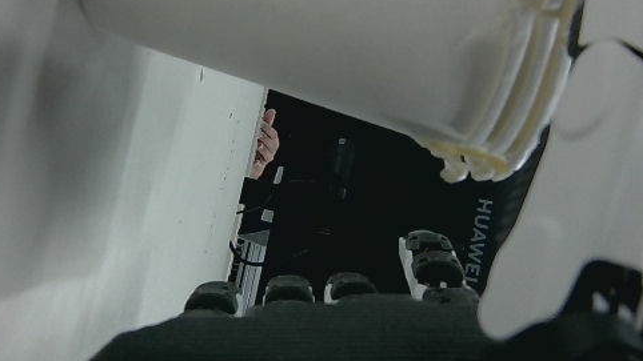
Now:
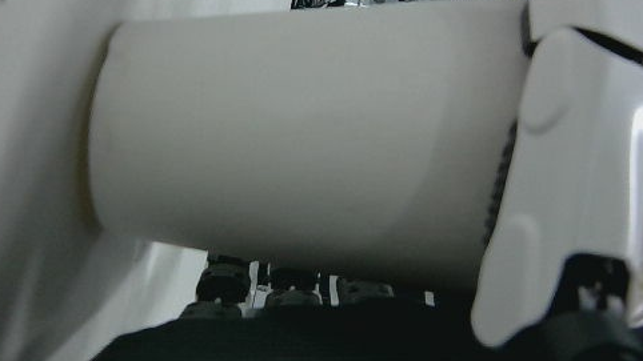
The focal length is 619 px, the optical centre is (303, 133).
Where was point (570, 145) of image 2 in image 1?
moved
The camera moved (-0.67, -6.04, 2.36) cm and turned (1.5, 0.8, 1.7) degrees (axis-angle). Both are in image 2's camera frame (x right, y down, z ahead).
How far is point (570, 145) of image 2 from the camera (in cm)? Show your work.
Same point in image 1: it moved, so can't triangulate
Depth by eye ≈ 7.9 cm
